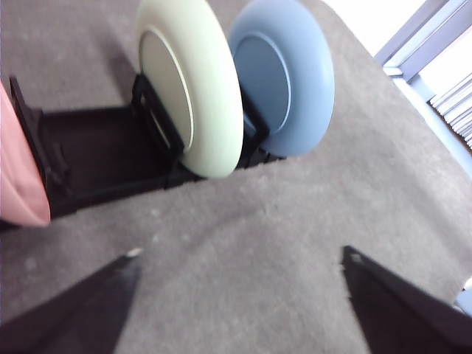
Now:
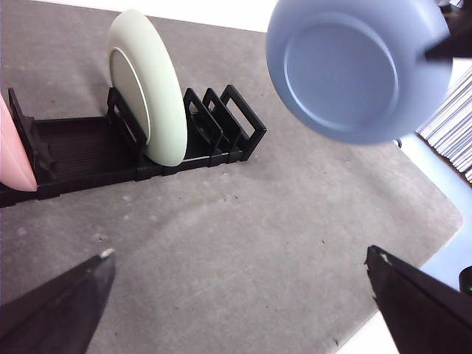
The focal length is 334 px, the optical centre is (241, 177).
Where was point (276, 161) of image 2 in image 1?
[316, 158]
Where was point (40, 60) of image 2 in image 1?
[48, 27]
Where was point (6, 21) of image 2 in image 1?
out of view
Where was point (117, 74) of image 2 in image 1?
[149, 58]
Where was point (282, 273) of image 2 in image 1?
[328, 303]
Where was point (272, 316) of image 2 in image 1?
out of view
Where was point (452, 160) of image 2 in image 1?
[466, 139]
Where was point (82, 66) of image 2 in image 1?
[97, 35]
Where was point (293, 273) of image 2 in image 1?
[339, 302]
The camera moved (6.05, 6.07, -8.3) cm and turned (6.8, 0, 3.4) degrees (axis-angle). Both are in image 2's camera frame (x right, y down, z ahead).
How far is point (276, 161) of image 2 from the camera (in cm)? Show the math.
Same point in image 1: (316, 158)
Lens distortion: small
Corrected for the turn = (316, 158) rotated by (-6.8, 0, -3.4) degrees = (316, 193)
Disparity in x = 316 - 276 = 40 px
Pixels from centre = 316 - 241 = 75 px
Depth = (focal length * move right - pixels from centre * move ahead) / disparity = (334 * 6.05 - 75 * (-8.3)) / 40 = (2020.7 - (-622.5)) / 40 = 2643.2 / 40 = 66.1 cm
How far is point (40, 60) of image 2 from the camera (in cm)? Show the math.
Same point in image 1: (48, 27)
Lens distortion: small
Corrected for the turn = (48, 27) rotated by (-6.8, 0, -3.4) degrees = (49, 83)
Disparity in y = 83 - 60 = 23 px
Pixels from centre = 83 - 177 = -94 px
Depth = (focal length * move down - pixels from centre * move ahead) / disparity = (334 * 6.07 - (-94) * (-8.3)) / 23 = (2027.38 - 780.2) / 23 = 1247.18 / 23 = 54.2 cm
